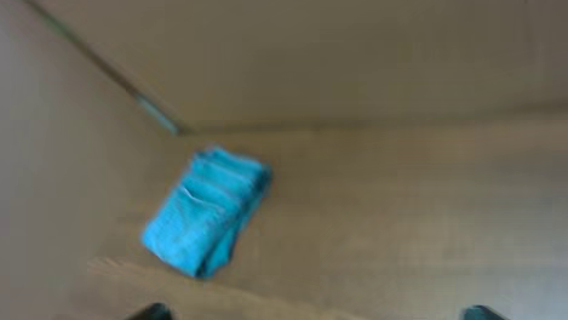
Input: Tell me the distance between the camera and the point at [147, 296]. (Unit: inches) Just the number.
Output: 31.4
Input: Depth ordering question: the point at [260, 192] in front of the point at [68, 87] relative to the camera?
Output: yes
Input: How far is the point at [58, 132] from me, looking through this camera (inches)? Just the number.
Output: 36.8
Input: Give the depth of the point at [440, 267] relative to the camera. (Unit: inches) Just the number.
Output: 20.9
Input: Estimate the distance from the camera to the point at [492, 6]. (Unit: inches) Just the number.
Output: 18.8
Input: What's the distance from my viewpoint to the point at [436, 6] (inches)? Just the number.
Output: 19.9
